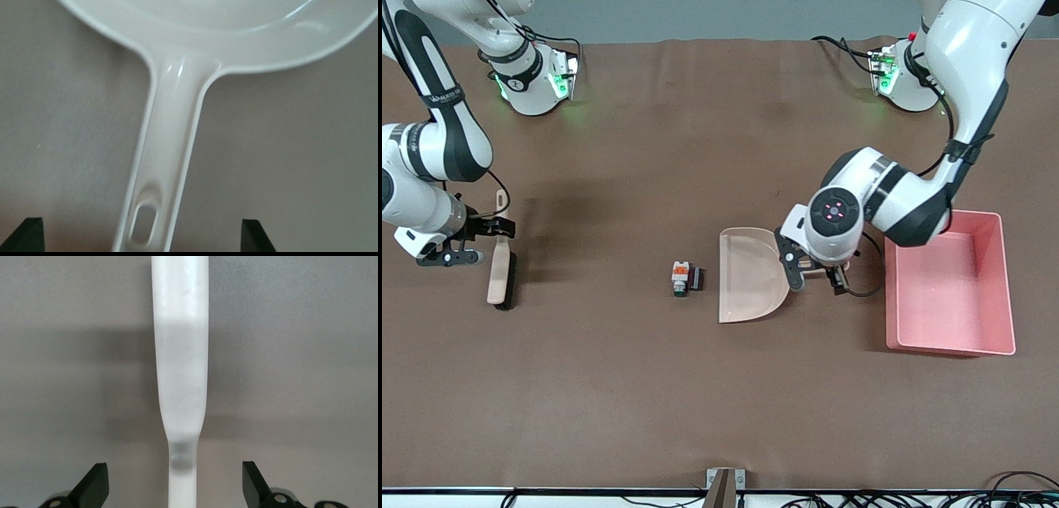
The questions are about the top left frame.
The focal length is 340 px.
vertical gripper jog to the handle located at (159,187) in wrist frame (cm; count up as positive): +1.7
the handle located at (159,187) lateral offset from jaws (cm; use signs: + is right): +0.8
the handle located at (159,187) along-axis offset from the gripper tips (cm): 2.7
